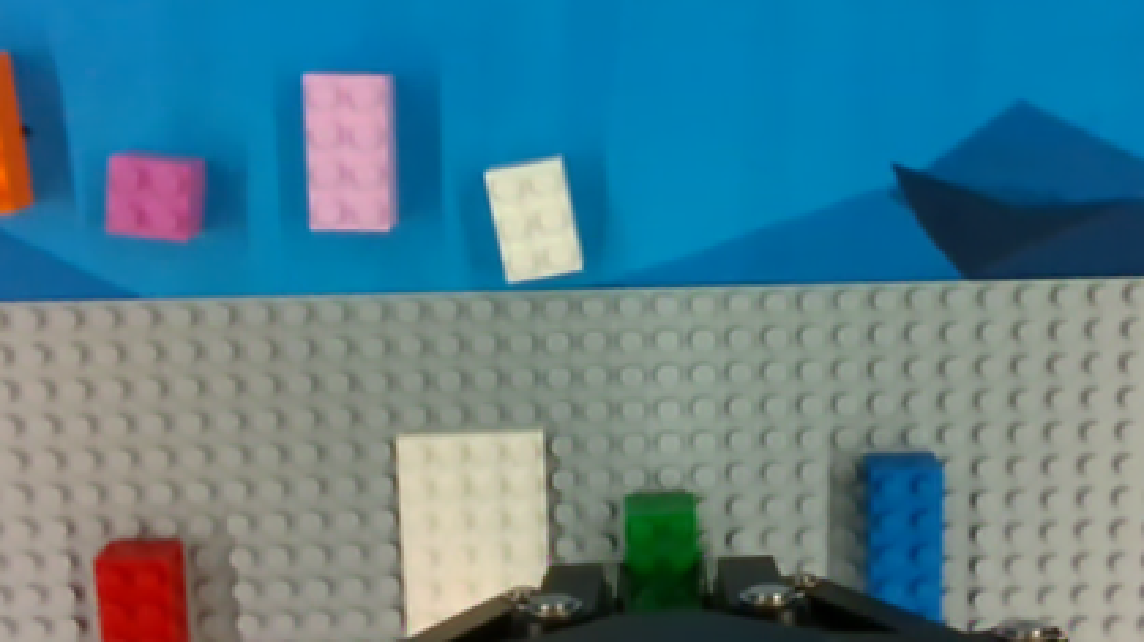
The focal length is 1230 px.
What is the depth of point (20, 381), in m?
0.270
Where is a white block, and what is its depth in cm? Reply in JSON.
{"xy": [473, 479], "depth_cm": 27.5}
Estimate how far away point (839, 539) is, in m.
0.282
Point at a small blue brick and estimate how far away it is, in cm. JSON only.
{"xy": [902, 473], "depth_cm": 26.8}
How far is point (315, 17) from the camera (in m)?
0.256
